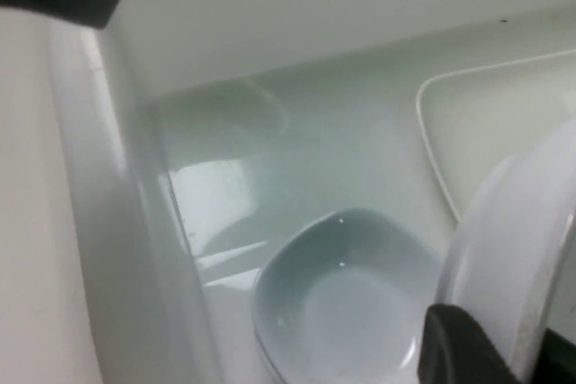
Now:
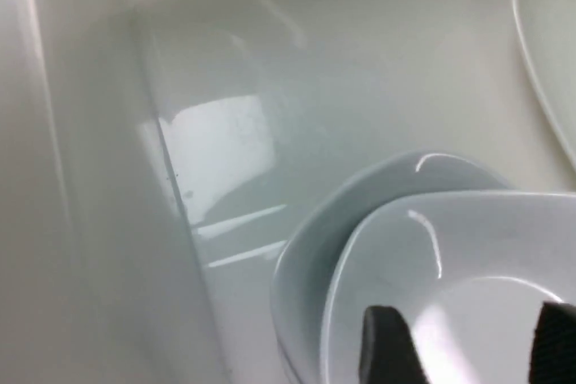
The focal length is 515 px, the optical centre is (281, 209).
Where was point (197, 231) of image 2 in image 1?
[197, 260]
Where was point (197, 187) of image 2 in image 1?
[198, 229]
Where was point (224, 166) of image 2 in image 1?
[217, 214]
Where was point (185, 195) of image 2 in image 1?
[189, 235]
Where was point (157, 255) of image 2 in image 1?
[169, 277]
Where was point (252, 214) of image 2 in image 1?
[236, 248]
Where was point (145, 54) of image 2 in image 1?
[160, 133]
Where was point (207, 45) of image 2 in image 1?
[205, 126]
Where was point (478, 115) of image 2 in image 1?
[397, 179]
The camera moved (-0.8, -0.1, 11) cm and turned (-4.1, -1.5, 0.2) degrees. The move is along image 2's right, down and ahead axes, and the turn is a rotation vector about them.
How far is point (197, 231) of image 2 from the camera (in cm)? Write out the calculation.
In image 1: (197, 260)
Lens distortion: small
Without the rotation = (197, 260) rotated by (4.1, 1.5, -0.2) degrees = (211, 223)
Parallax in x = 211 - 197 = 14 px
Pixels from centre = 211 - 281 = -70 px
Depth = (focal length * move right - pixels from centre * move ahead) / parallax = (515 * (-0.8) - (-70) * 11) / 14 = (-412 - (-770)) / 14 = 358 / 14 = 25.6 cm
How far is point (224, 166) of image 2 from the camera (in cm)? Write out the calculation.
In image 1: (217, 214)
Lens distortion: small
Without the rotation = (217, 214) rotated by (4.1, 1.5, -0.2) degrees = (231, 177)
Parallax in y = 177 - 166 = 11 px
Pixels from centre = 177 - 209 = -32 px
Depth = (focal length * move down - pixels from centre * move ahead) / parallax = (515 * (-0.1) - (-32) * 11) / 11 = (-51.5 - (-352)) / 11 = 300.5 / 11 = 27.3 cm
